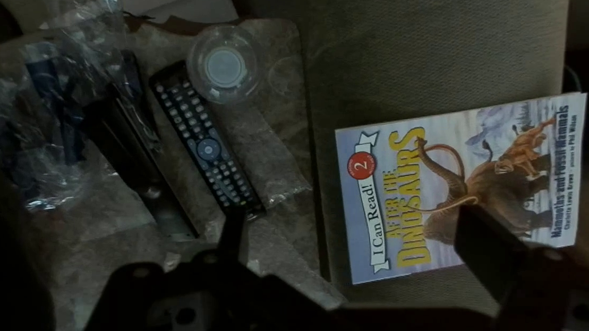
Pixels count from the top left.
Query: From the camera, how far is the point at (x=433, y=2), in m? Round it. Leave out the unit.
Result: 0.33
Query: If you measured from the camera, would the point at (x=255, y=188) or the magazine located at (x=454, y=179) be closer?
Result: magazine located at (x=454, y=179)
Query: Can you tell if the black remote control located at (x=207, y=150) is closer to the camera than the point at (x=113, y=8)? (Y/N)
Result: N.
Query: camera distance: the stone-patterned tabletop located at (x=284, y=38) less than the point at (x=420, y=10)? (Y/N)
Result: N.
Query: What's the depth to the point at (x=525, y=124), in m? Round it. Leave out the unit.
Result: 0.36
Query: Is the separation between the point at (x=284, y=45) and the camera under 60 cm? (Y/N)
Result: Y.
